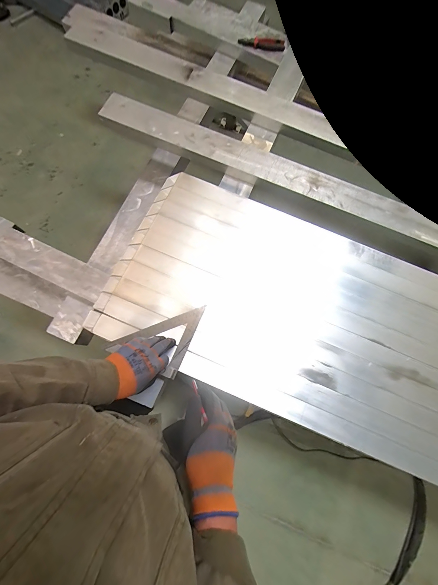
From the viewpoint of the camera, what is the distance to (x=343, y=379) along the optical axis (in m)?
0.614

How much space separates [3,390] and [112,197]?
149.7 centimetres

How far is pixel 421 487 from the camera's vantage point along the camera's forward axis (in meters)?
1.192

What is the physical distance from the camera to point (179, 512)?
0.827 feet

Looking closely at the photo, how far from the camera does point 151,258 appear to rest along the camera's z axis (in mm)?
672

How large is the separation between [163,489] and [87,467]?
3.19 inches

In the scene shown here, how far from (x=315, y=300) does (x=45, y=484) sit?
0.632 meters

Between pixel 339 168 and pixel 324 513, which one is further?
pixel 339 168

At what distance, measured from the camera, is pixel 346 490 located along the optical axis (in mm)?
1222

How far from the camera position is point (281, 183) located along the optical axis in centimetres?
76.1

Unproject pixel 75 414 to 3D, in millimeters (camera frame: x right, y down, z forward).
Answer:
(-168, 142, 300)

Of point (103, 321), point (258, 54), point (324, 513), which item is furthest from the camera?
point (324, 513)

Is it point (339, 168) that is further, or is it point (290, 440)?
point (339, 168)

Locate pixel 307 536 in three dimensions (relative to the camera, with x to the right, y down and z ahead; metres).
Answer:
(0.397, 1.096, 1.156)

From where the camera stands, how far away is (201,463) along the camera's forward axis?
1.252 feet

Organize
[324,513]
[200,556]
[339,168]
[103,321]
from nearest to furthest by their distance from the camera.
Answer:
[200,556] → [103,321] → [324,513] → [339,168]

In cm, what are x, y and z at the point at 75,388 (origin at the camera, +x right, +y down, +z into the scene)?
(-22.4, 14.9, 40.0)

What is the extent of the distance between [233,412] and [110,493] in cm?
113.7

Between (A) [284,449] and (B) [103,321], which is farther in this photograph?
(A) [284,449]

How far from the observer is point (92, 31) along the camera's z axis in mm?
864

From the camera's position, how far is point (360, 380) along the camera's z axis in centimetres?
61.8

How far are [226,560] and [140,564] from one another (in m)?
0.186

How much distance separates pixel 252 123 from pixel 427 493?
1.752 m
